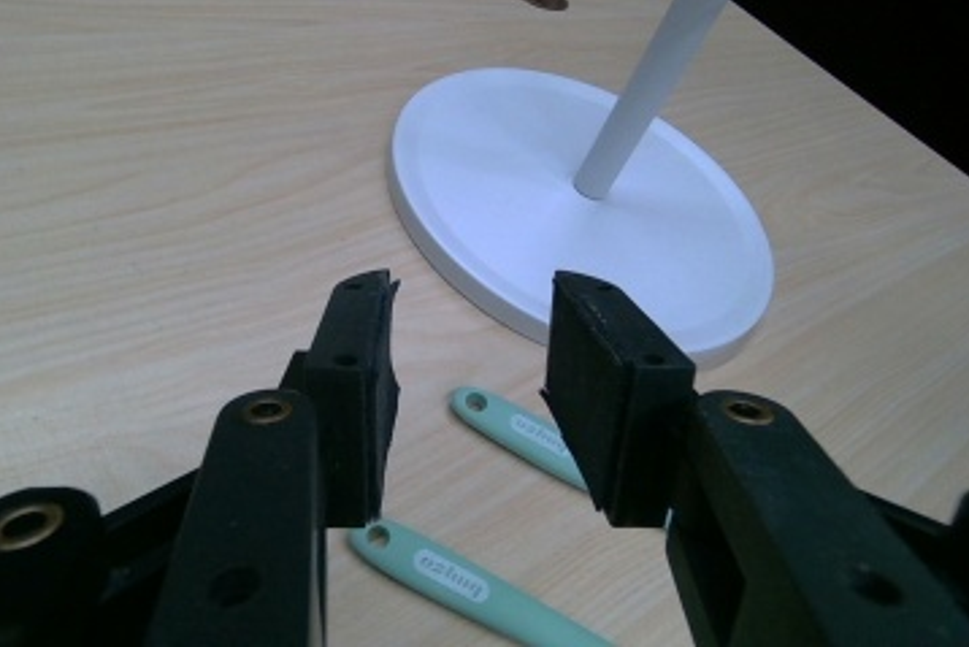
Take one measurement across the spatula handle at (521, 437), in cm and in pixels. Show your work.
Actual size ≈ 1.6 cm
Endpoints: (512, 453), (535, 416)
Apparent size = sqrt((535 - 512)^2 + (453 - 416)^2) = 44 px
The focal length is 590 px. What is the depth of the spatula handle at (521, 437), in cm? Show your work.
Depth = focal length * actual size / apparent size = 590 * 1.6 / 44 = 21.5 cm
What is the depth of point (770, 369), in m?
0.28
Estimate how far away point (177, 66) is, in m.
0.30
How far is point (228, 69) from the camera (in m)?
0.30
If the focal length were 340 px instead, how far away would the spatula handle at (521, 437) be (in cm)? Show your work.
Depth = focal length * actual size / apparent size = 340 * 1.6 / 44 = 12.4 cm
